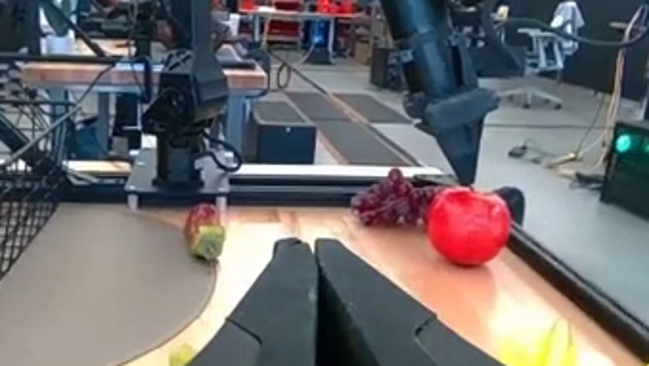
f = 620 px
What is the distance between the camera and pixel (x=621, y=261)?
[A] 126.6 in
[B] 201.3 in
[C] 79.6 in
A
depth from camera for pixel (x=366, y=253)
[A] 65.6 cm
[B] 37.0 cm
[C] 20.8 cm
A
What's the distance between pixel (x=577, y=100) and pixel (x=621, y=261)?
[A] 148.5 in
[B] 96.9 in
A
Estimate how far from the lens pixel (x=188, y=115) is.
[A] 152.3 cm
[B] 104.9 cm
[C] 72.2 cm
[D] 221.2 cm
C
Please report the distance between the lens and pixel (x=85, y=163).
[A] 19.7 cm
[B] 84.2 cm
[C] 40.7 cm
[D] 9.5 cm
B
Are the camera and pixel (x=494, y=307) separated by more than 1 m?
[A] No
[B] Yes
A
